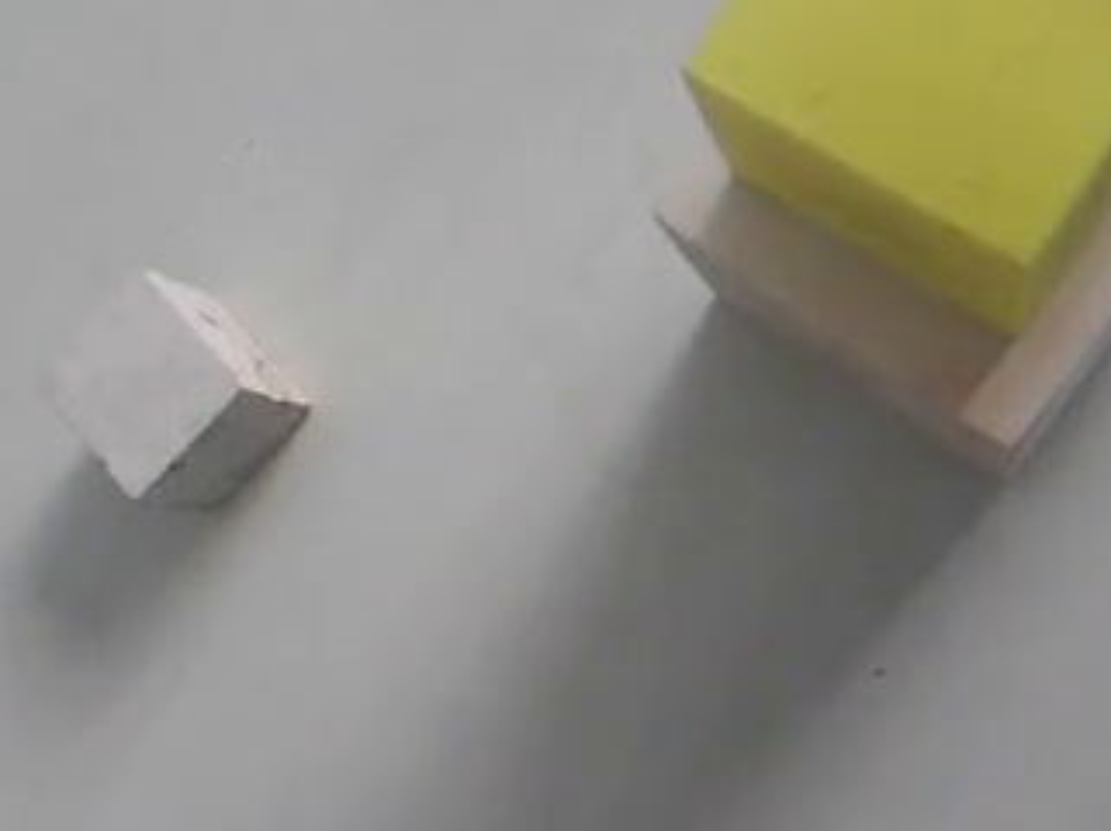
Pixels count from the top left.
What's farther from the viewpoint: the yellow cube at column 936, row 70 or the small cube at column 167, row 389? Answer: small cube
Could you tell me the width of the small cube at column 167, row 389 in cm? Digits only. Answer: 5.2
